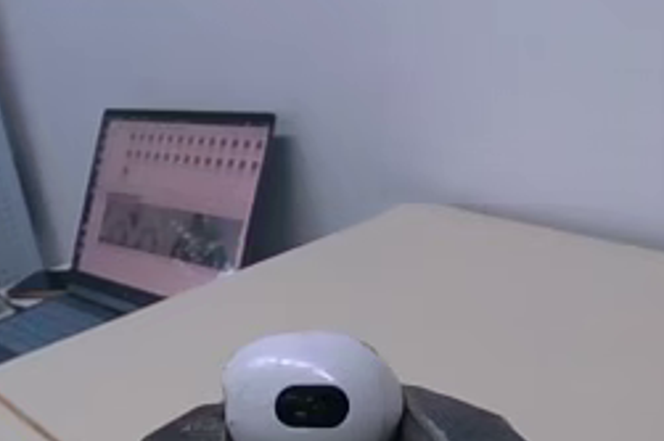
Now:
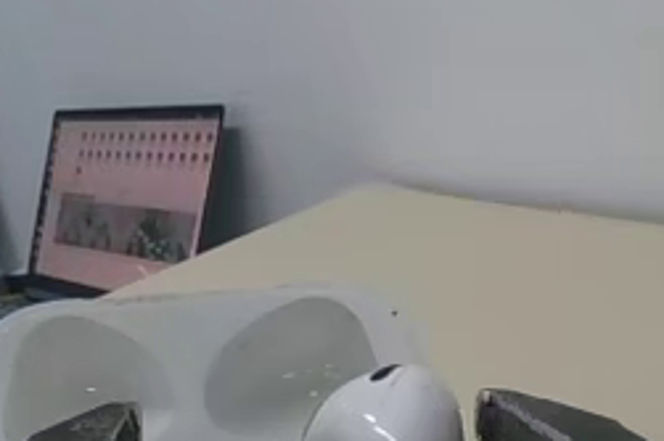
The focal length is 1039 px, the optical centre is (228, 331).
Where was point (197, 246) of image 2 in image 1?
[242, 255]
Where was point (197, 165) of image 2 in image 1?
[244, 172]
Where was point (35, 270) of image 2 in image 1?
[78, 268]
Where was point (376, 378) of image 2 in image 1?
moved
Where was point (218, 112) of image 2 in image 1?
[268, 120]
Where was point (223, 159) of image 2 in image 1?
[271, 168]
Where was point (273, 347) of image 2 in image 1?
moved
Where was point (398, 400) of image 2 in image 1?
moved
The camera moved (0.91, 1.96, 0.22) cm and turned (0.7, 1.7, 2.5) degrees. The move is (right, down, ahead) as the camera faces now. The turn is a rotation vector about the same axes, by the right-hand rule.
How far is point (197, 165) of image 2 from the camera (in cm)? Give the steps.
Match in image 1: (244, 172)
Lens distortion: small
With the camera's turn undone = (244, 172) rotated by (-0.7, -1.7, -2.5) degrees = (207, 185)
Shift in y = 185 - 165 = 20 px
Pixels from centre = 185 - 331 = -146 px
Depth = (focal length × move down - pixels from centre × move ahead) / shift = (1039 × 1.96 - (-146) × 0.22) / 20 = (2036.44 - (-32.12)) / 20 = 2068.56 / 20 = 103.4 cm
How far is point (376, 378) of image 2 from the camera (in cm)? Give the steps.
Match in image 1: it moved, so can't triangulate
Estimated depth ≈ 10.2 cm
